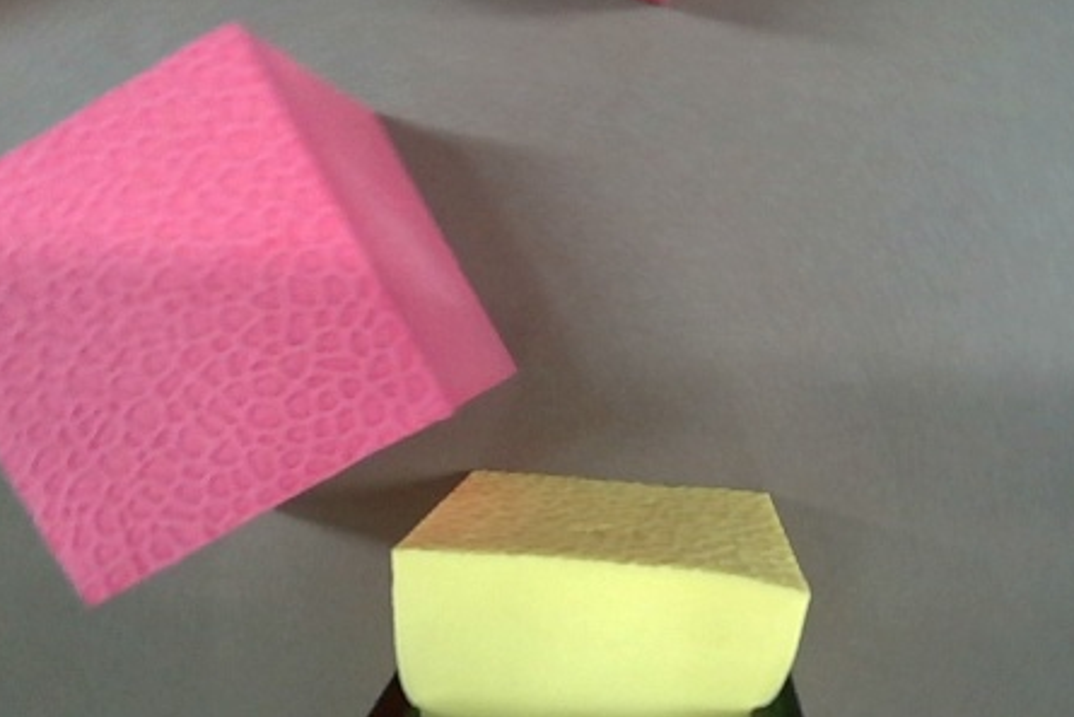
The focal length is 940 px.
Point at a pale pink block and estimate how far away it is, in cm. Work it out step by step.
Pixel: (196, 300)
Edge pixels: (83, 113), (300, 492)
Size in pixels = √((300 − 83)² + (492 − 113)²) = 437 px
Real size ≈ 5.8 cm
Distance from the camera = focal length × real size ÷ size in pixels = 940 × 5.8 ÷ 437 = 12.5 cm
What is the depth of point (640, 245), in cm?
18.6
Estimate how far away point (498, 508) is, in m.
0.160
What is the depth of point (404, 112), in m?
0.184
